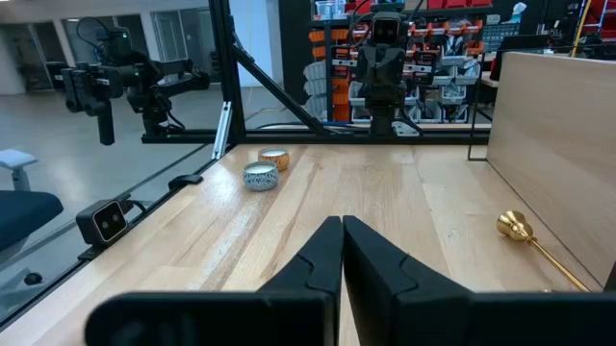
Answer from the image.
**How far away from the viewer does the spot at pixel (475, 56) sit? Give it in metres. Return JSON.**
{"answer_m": 2.039}

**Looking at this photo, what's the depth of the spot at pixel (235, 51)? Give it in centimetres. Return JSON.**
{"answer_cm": 70.3}

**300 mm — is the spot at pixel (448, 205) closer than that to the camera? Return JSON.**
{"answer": false}

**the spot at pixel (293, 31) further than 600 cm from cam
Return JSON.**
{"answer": false}

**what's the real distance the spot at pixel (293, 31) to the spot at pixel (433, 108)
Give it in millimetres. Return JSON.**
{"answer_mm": 2286}

